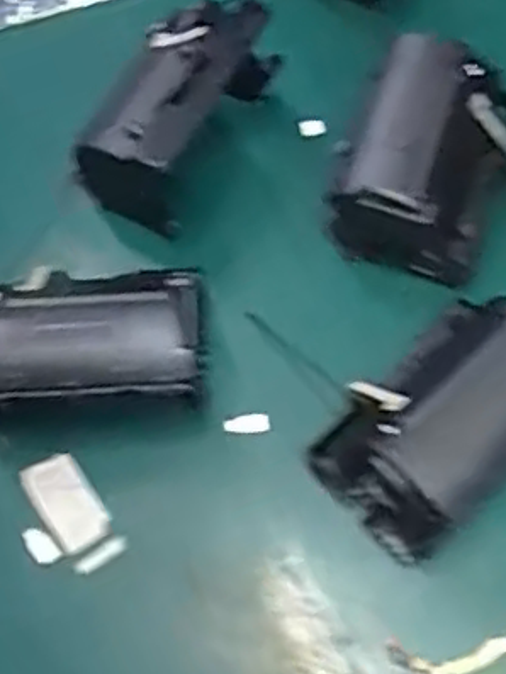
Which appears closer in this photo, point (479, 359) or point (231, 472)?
point (479, 359)

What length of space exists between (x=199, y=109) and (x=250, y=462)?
0.350ft

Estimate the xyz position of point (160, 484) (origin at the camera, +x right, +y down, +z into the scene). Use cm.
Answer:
(-2.7, 4.4, 28.7)

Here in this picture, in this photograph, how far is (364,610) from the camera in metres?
0.27

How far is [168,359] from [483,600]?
11.1cm

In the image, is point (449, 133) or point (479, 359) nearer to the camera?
point (479, 359)

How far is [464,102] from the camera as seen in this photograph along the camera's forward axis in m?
0.29

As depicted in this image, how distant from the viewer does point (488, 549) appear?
0.883ft

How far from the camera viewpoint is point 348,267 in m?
0.31

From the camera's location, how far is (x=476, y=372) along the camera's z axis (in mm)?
249

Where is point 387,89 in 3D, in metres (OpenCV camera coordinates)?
(0.042, -0.077, 0.290)

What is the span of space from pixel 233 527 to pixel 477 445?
0.08m

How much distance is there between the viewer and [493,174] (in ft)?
0.99

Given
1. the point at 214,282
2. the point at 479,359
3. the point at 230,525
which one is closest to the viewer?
the point at 479,359

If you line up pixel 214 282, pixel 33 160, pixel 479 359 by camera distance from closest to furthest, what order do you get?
pixel 479 359 → pixel 214 282 → pixel 33 160

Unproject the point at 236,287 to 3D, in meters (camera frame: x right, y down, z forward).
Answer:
(-0.005, -0.016, 0.310)

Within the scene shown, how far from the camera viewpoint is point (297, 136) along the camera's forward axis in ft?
1.10

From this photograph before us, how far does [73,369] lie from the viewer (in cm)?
26.2

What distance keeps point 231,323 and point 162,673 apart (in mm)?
106

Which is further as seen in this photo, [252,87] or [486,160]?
[252,87]

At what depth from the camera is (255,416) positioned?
0.29m

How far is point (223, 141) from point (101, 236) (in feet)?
0.18
